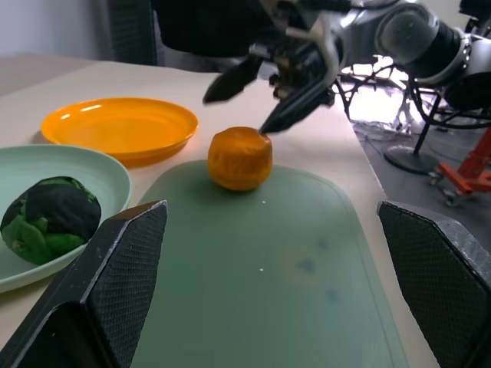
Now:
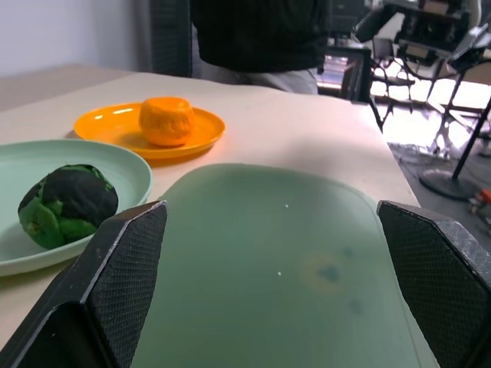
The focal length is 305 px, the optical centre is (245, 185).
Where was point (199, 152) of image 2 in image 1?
[173, 150]
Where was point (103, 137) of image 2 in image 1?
[74, 138]
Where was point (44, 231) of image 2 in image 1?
[31, 247]
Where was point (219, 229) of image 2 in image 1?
[201, 229]
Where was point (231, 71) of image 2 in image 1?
[198, 57]
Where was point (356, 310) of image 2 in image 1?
[331, 298]
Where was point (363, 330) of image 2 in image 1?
[338, 315]
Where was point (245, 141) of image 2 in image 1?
hidden
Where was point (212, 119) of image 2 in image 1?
[184, 114]
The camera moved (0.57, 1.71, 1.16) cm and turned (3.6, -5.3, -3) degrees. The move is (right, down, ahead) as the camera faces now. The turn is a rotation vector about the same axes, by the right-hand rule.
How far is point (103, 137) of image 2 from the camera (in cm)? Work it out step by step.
Same point in image 1: (74, 138)
Lens distortion: small
Corrected for the turn = (74, 138) rotated by (-3.6, 5.3, 3) degrees = (113, 151)
Shift in y = 151 - 137 = 14 px
Pixels from centre = 151 - 185 = -34 px
Depth = (focal length × move down - pixels from centre × move ahead) / shift = (305 × 1.71 - (-34) × 1.16) / 14 = (521.55 - (-39.44)) / 14 = 560.99 / 14 = 40.1 cm
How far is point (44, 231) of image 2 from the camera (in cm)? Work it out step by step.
Same point in image 1: (31, 247)
Lens distortion: small
Corrected for the turn = (31, 247) rotated by (-3.6, 5.3, 3) degrees = (65, 253)
Shift in y = 253 - 231 = 22 px
Pixels from centre = 253 - 185 = 68 px
Depth = (focal length × move down - pixels from centre × move ahead) / shift = (305 × 1.71 - 68 × 1.16) / 22 = (521.55 - 78.88) / 22 = 442.67 / 22 = 20.1 cm
